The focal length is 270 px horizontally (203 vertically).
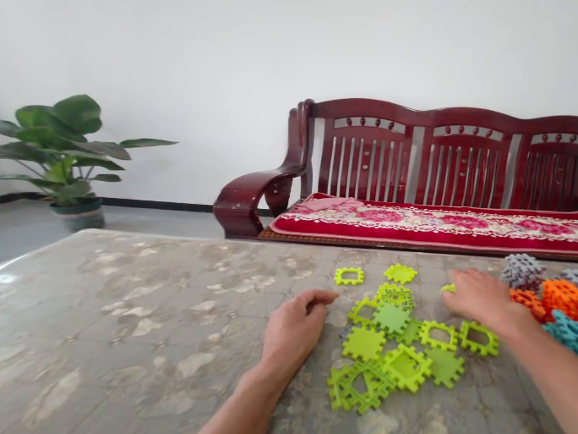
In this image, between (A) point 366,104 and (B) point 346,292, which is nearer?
(B) point 346,292

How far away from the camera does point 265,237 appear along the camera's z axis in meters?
1.002

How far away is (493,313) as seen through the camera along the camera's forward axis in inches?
10.95

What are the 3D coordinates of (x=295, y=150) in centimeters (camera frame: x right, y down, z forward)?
(2.0, -42.9, 135.4)

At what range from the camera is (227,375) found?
1.308ft

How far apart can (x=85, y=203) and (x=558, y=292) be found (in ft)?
7.055

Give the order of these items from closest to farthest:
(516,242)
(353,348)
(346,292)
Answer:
1. (353,348)
2. (346,292)
3. (516,242)

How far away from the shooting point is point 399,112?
110.9 cm

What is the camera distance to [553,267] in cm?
44.5

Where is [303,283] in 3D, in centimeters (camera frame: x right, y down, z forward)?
(3.0, 16.0, 54.1)

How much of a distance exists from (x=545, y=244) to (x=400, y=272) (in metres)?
0.682

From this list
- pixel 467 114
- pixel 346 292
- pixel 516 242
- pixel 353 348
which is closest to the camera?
pixel 353 348

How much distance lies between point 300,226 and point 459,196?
0.812 meters

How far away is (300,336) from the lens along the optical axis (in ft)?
1.173

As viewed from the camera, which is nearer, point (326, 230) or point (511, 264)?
point (511, 264)

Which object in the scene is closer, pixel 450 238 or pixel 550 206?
pixel 450 238

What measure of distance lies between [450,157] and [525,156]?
0.381 m

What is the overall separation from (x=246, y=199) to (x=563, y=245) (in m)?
1.107

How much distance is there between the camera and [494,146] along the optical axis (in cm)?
101.2

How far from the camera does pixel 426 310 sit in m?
0.420

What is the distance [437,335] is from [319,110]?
1.265 m

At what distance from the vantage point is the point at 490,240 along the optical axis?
2.497 ft

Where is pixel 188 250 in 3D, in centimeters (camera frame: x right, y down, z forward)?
(-19.4, 8.7, 70.5)
